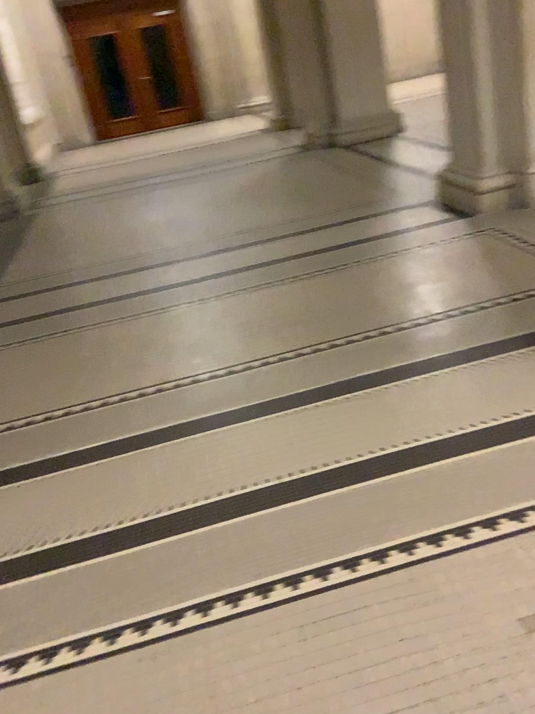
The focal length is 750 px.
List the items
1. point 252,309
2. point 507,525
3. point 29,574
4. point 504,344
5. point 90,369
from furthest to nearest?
point 252,309 > point 90,369 > point 504,344 > point 29,574 > point 507,525

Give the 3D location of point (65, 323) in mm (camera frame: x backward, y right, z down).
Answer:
(-4402, -1175, -197)

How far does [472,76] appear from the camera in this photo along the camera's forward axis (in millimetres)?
4833

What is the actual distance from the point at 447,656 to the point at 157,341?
251 cm

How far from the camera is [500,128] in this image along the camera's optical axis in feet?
15.7

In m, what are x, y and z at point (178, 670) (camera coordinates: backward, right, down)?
(-1.82, -0.21, 0.74)

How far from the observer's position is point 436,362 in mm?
3050

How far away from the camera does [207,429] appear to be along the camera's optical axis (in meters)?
2.92

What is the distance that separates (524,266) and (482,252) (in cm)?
38

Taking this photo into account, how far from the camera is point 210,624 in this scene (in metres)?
1.94

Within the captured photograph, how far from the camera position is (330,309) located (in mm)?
3829

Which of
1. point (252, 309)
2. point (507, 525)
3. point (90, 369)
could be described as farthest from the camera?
point (252, 309)

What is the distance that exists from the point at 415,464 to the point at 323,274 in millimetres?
2141

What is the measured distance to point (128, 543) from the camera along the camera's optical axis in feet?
7.62

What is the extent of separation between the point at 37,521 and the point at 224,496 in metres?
0.63

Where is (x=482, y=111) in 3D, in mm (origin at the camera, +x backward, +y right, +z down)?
(-4797, 1405, -1603)

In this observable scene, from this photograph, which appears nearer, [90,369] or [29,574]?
[29,574]

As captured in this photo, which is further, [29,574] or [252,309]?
[252,309]

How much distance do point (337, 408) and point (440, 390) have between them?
392 mm

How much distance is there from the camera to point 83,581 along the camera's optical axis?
219cm

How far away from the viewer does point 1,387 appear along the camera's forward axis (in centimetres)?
370

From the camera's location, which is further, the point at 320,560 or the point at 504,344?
the point at 504,344

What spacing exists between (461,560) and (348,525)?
358mm
